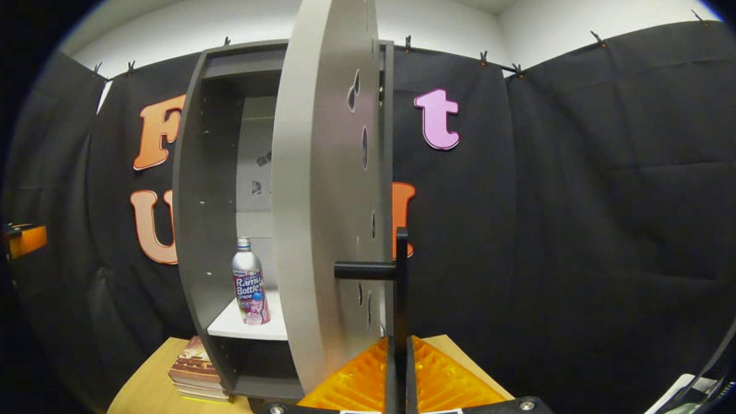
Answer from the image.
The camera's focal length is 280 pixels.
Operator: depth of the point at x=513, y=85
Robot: 92.0 cm.
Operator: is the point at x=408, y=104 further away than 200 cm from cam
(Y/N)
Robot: N.
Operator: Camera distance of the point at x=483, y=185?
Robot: 91.0 cm.
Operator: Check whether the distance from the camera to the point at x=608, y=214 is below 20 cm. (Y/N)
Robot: N.
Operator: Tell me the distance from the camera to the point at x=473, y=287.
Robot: 90.9 cm.
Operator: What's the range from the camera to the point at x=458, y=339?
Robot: 90.3 cm.
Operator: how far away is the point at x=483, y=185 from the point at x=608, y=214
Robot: 47.0 cm.
